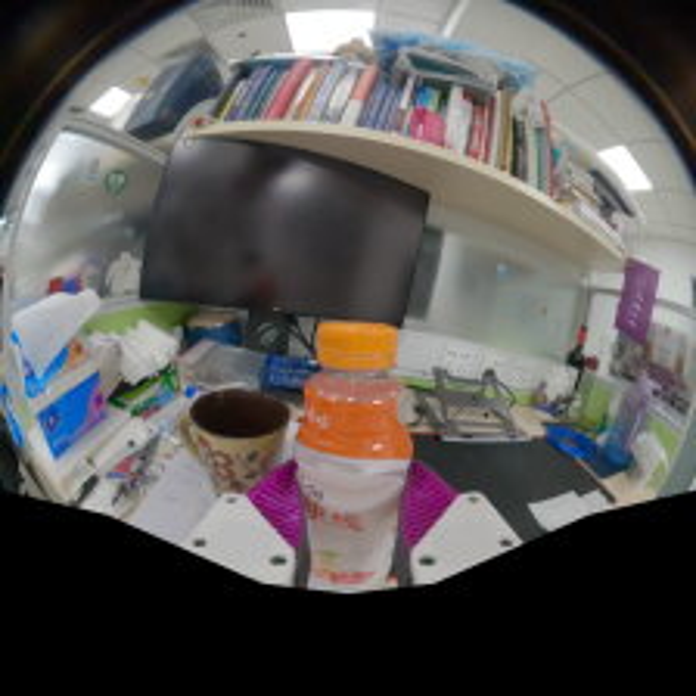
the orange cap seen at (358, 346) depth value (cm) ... 10.5
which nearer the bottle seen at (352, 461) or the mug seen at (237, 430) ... bottle
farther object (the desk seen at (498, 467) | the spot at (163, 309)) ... spot at (163, 309)
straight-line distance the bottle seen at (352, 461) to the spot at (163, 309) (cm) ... 56.0
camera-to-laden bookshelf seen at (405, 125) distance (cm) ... 37.6
